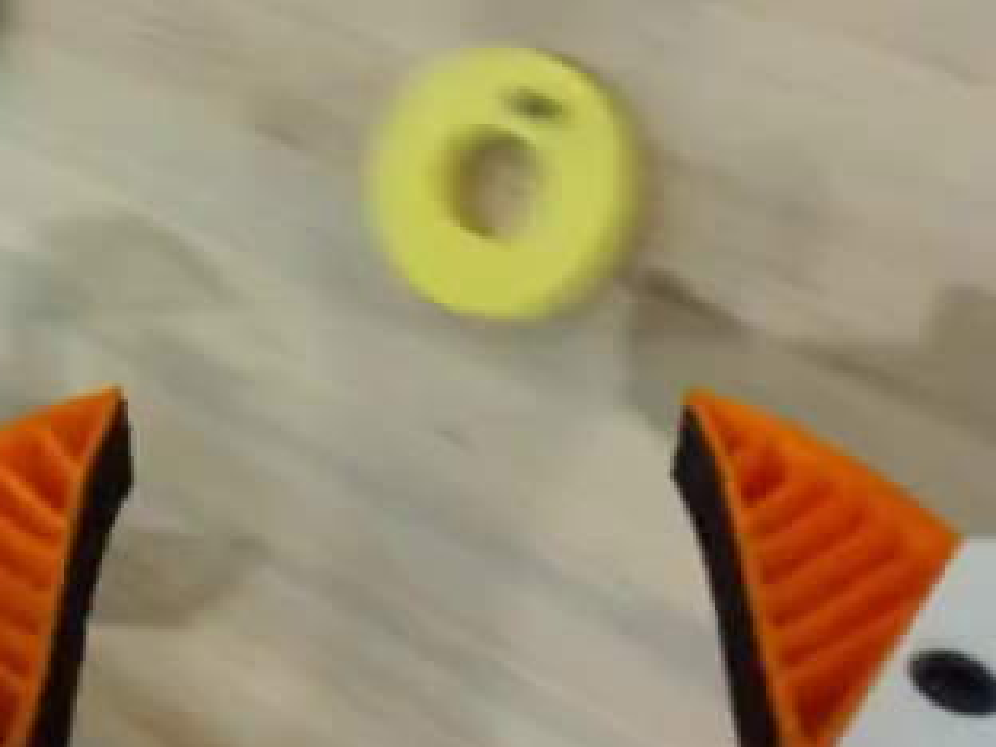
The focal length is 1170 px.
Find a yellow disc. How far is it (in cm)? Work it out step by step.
Position in the image: (496, 94)
Edges: (504, 49), (504, 317)
Size in the image = 317 - 49 = 268 px
Actual size ≈ 8.7 cm
Distance = focal length · actual size / size in the image = 1170 · 8.7 / 268 = 38.0 cm
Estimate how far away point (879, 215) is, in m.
0.34
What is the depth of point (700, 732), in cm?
39.6
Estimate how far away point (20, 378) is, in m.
0.52
